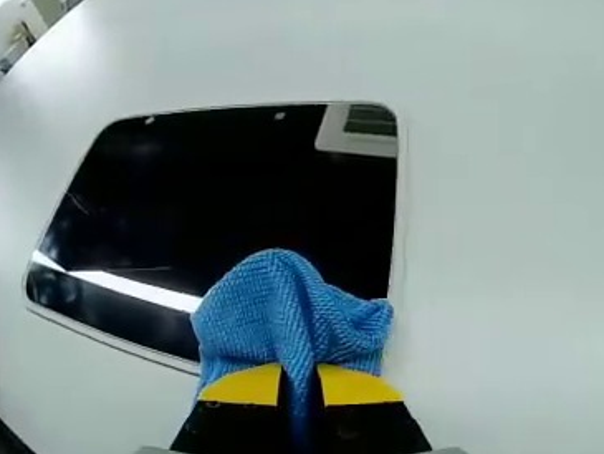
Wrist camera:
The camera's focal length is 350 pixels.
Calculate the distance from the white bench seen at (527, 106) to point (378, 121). 4.3in.
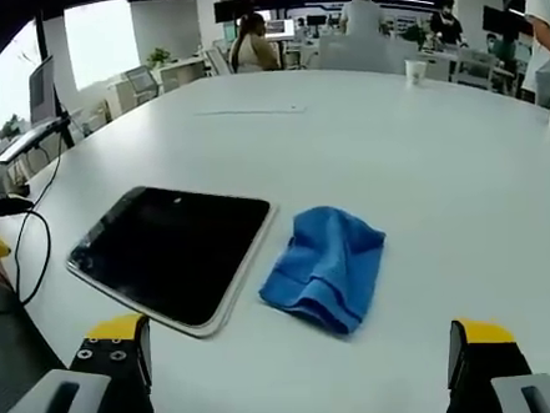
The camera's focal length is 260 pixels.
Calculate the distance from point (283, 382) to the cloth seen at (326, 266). 3.5in.
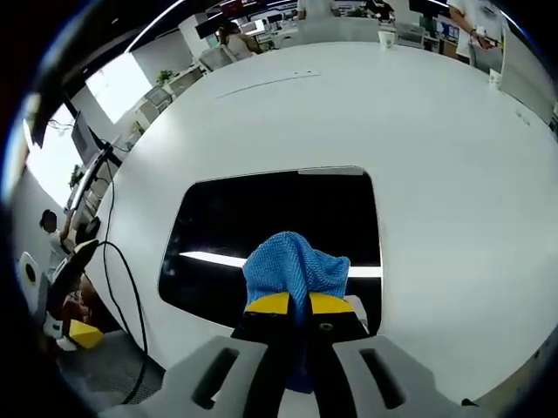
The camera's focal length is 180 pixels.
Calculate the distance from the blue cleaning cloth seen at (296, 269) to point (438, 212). 5.8in.
